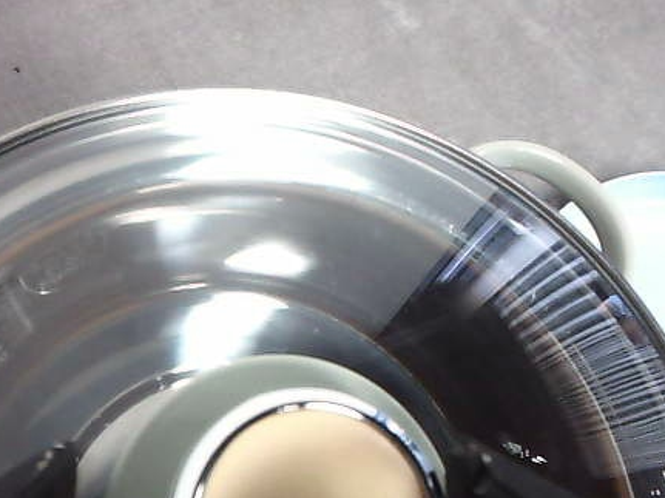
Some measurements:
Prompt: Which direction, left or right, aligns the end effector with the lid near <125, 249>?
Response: Left.

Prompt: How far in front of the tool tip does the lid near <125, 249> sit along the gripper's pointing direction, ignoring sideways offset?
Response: 2.8 inches.

